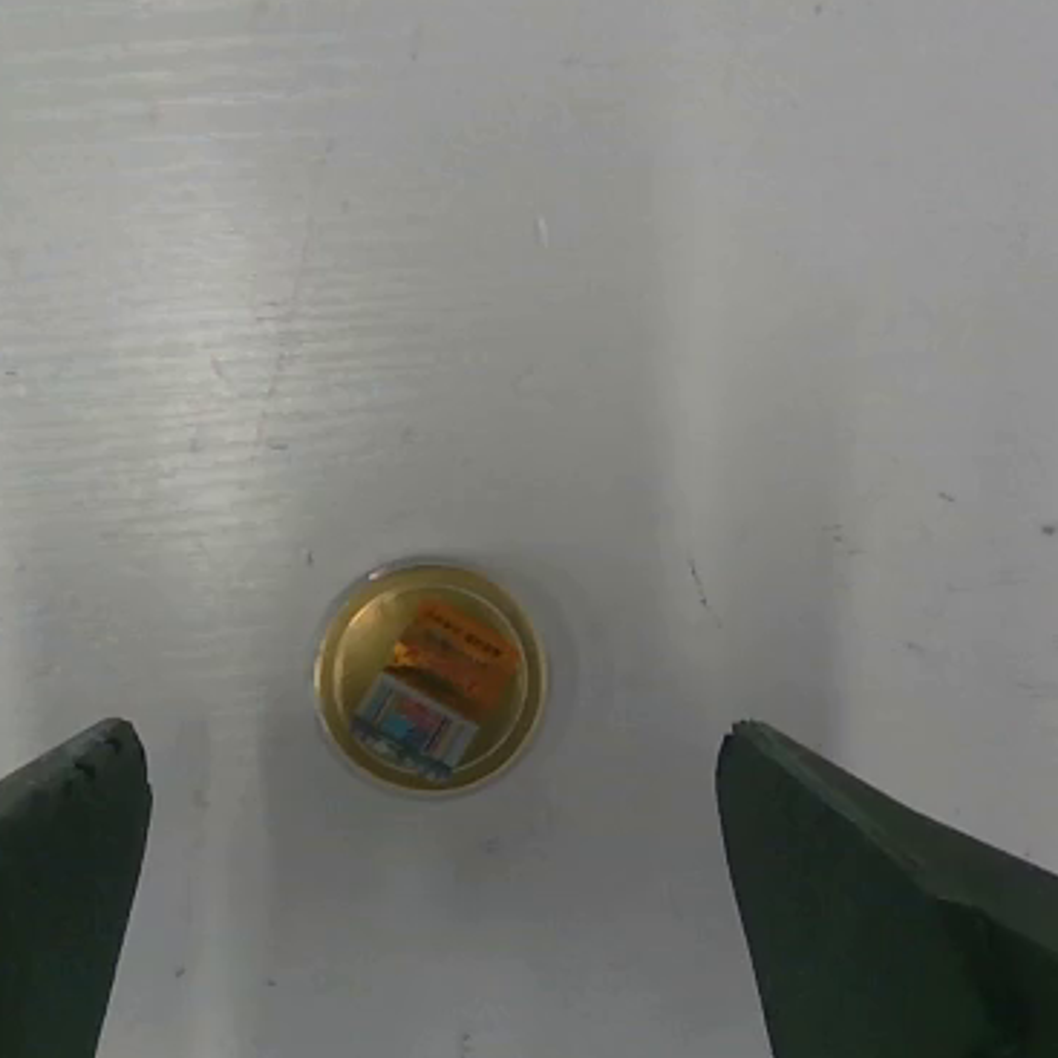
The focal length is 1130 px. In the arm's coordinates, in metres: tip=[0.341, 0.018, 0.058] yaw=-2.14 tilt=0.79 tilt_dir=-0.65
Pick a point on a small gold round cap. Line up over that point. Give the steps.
Small gold round cap: pixel (428, 676)
Where the gripper would land: (422, 710)
Gap right in the picture: about 0.001 m
Gap up in the picture: about 0.006 m
Picture right, in the arm's axes = (cos(yaw), sin(yaw)) = (cos(-2.14), sin(-2.14)) = (-0.539, -0.842)
Picture up, in the arm's axes = (-sin(yaw), cos(yaw)) = (0.842, -0.539)
Move = gap right * picture right + gap up * picture up = 0.001 * (-0.539, -0.842) + 0.006 * (0.842, -0.539) = (0.005, -0.004) m
New position = tip + move = (0.341, 0.018) + (0.005, -0.004) = (0.346, 0.014) m
Distance to move = sqrt(0.005^2 + (-0.004)^2) = 0.006 m
Lined up before moving (within 0.02 m)? 0.006 < 0.02, so yes
